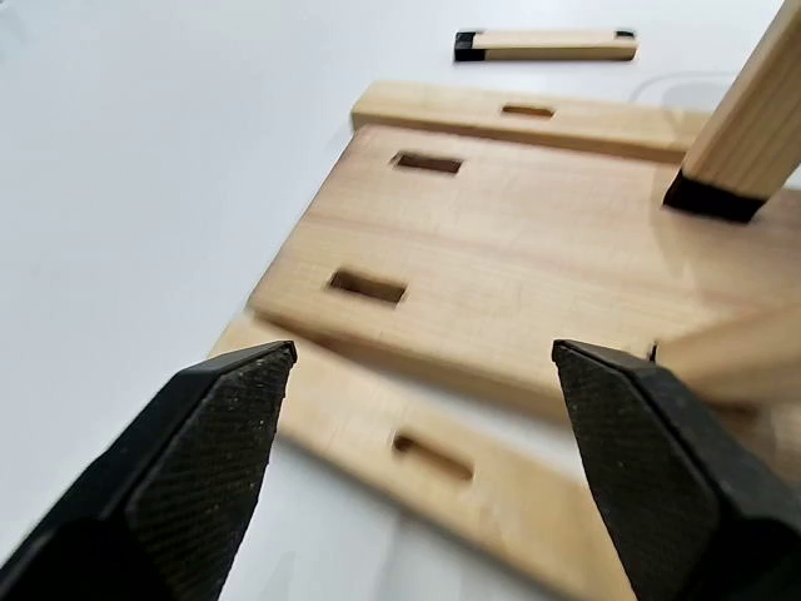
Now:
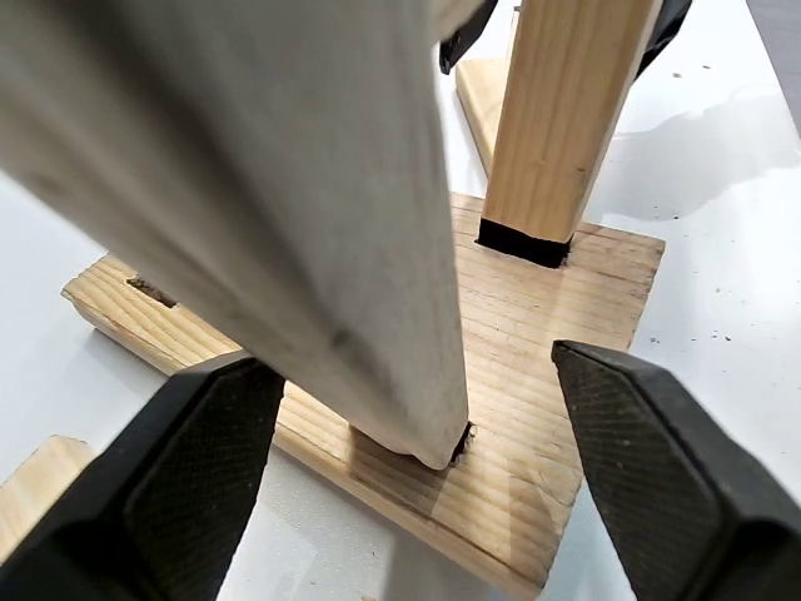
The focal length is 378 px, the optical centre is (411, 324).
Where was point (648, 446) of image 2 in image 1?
on the gripper
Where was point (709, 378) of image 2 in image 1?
out of view
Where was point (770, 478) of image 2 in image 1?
on the gripper
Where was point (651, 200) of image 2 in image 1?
hidden
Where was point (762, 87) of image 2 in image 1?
out of view
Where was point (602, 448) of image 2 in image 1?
on the gripper
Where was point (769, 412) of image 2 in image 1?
out of view
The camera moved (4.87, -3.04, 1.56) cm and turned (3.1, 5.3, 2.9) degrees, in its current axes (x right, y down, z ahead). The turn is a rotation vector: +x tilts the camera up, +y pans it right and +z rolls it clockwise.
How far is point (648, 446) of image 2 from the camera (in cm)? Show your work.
Match in image 1: it moves with the camera, so can't triangulate
Estimated depth ~ 6.1 cm
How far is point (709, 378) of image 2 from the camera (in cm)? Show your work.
Match in image 1: out of view, so can't triangulate
Estimated depth ~ 17.5 cm
